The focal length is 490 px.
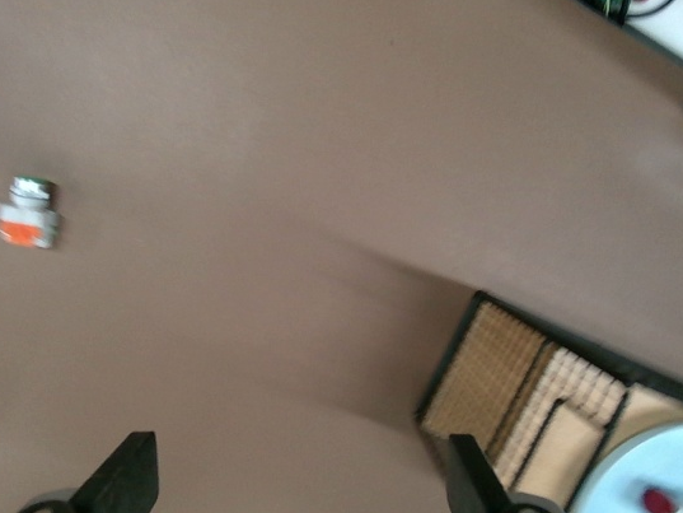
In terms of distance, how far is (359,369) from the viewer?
1.712ft

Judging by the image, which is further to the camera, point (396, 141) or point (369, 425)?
point (369, 425)

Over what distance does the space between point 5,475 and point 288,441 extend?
306mm

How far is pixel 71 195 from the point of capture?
0.48 m

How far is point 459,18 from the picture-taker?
479 mm

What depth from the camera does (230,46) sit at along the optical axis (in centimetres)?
46.8

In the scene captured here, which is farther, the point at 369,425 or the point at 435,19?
the point at 369,425

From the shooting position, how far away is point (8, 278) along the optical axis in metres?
0.48

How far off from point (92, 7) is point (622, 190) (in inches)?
21.56

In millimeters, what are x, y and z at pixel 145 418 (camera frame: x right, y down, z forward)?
(-209, 172, 513)

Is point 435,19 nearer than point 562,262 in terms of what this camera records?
Yes

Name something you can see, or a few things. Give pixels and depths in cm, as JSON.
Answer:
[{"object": "small bottle", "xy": [28, 213], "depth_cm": 45.1}]

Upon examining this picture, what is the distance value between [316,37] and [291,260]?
21.4 centimetres

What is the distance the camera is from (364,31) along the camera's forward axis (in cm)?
47.5

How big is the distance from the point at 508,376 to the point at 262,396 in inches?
10.01

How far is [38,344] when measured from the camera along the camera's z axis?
495 mm

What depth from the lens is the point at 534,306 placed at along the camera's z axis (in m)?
0.53

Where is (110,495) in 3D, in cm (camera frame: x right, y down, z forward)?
(-5.6, 5.8, 11.6)
